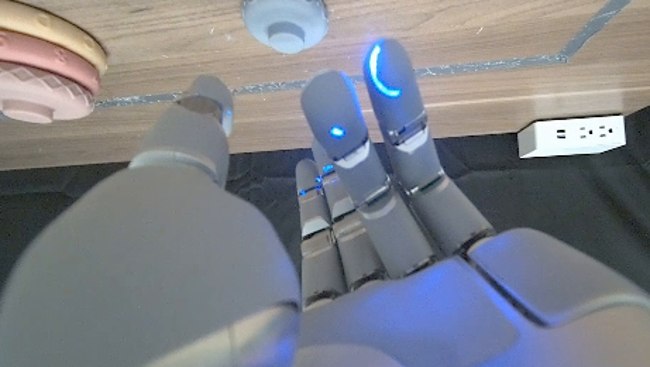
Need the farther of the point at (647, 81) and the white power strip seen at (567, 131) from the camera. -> The farther one is the white power strip seen at (567, 131).
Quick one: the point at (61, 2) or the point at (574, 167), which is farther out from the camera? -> The point at (574, 167), by depth.
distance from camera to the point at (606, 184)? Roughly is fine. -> 50cm or so.
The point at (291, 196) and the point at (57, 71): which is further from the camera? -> I'd go with the point at (291, 196).
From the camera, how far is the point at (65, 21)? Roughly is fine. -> Estimated at 26cm.
